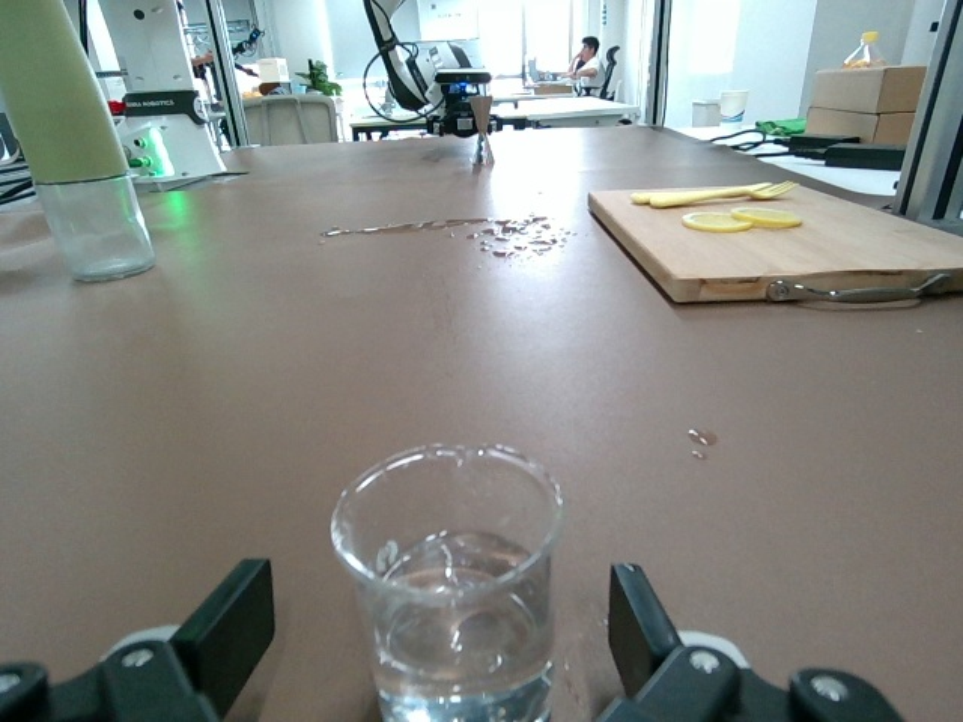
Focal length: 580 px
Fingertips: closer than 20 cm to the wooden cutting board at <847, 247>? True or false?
false
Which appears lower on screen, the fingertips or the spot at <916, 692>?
the spot at <916, 692>
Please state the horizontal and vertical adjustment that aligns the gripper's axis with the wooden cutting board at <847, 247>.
right: 28.1 cm and up: 11.4 cm
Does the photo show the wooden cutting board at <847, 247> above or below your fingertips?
above
